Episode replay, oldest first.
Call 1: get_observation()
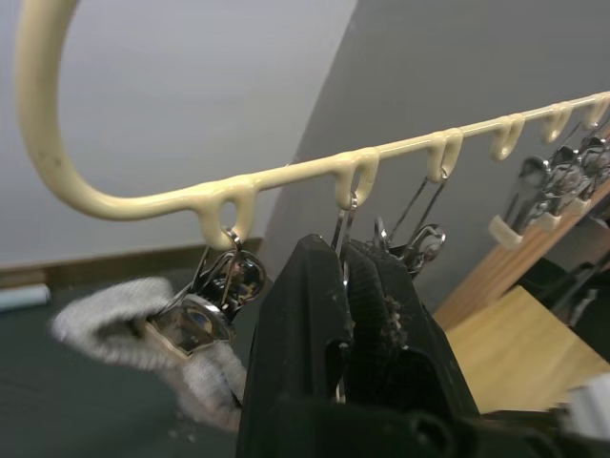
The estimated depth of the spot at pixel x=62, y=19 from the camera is 6.8 cm.
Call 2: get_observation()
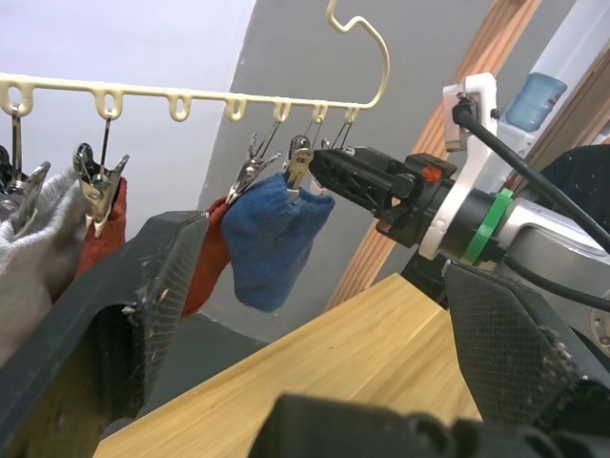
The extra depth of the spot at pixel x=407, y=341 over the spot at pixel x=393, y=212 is 22.2 cm.
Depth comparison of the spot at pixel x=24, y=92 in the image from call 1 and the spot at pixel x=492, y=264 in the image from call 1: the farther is the spot at pixel x=492, y=264 in the image from call 1.
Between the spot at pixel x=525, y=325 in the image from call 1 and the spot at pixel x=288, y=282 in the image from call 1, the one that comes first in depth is the spot at pixel x=288, y=282 in the image from call 1.
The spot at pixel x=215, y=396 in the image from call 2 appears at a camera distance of 35.1 cm.
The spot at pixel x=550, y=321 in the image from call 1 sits 42.3 cm from the camera.
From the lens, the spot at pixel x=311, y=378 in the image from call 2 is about 39.7 cm away.
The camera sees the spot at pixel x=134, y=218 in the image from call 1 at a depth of 8.6 cm.
